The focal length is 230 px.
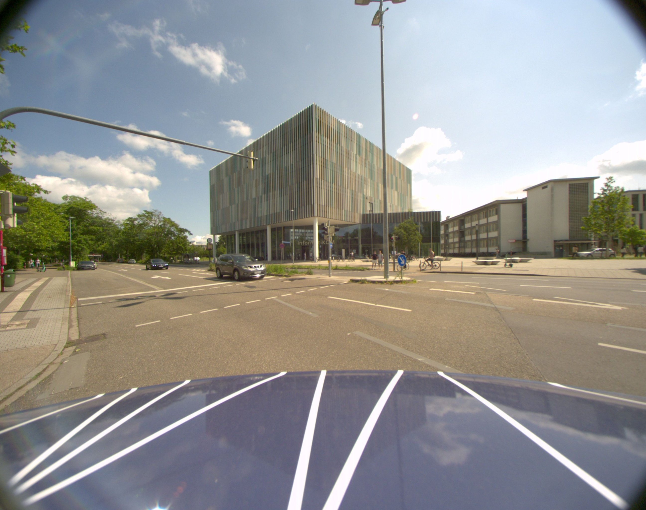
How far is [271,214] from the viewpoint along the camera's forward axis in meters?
48.6

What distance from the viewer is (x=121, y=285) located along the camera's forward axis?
13.9 m

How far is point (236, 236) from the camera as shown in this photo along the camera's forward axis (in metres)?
59.9

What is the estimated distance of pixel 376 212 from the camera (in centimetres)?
5532

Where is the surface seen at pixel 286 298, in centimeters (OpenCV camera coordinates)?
(-143, 158, 863)

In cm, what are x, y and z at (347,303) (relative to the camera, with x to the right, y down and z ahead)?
(74, 149, 738)

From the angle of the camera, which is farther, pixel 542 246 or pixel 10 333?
pixel 542 246

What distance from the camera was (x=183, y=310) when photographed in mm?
7341

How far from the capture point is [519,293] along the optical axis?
837 centimetres

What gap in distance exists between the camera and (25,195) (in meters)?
20.8

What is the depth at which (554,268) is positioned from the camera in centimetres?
1804

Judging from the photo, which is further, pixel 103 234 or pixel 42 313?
pixel 103 234

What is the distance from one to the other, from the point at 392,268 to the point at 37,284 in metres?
25.6

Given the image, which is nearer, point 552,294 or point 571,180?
point 552,294

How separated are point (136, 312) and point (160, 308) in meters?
0.62

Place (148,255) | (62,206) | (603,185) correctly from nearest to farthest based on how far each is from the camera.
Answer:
1. (603,185)
2. (62,206)
3. (148,255)

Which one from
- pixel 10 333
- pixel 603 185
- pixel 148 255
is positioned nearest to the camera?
pixel 10 333

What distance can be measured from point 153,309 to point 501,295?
12.1 metres

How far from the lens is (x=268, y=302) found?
26.5 ft

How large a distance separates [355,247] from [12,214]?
47.8 metres

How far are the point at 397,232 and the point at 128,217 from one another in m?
72.6

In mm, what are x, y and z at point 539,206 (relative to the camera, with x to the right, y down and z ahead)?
(38101, -9103, 40183)

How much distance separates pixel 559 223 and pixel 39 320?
57505mm
